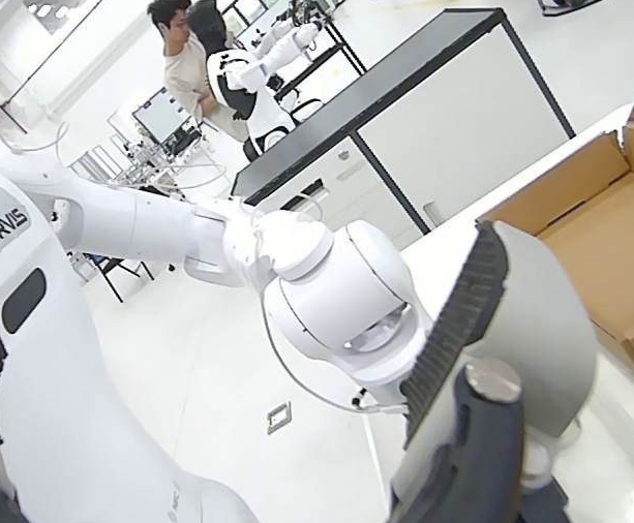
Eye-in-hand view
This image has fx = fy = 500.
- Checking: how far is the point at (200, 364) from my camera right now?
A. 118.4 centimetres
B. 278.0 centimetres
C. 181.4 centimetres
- B.
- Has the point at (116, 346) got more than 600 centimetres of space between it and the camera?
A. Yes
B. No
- B.
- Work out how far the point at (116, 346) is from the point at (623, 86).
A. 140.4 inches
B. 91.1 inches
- A.
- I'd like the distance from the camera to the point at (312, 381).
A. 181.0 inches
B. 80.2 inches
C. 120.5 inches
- B.
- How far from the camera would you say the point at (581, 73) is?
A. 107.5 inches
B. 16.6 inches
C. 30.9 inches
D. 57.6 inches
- A.
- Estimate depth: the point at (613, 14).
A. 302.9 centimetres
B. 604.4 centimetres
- A.
